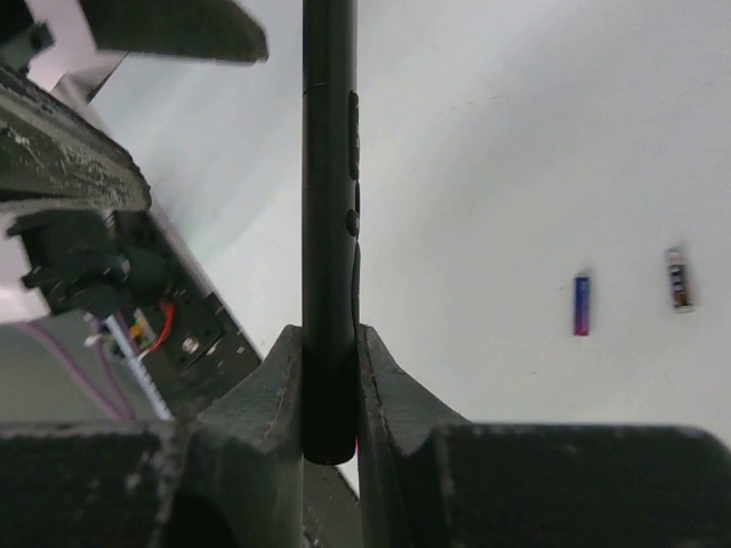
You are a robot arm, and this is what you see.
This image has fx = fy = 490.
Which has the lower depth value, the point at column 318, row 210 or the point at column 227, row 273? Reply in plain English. That would be the point at column 318, row 210.
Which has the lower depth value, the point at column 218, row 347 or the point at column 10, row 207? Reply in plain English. That would be the point at column 10, row 207.
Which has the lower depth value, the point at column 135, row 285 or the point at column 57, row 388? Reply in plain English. That would be the point at column 135, row 285.
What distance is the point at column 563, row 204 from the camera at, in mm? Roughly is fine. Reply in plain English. About 382 mm.
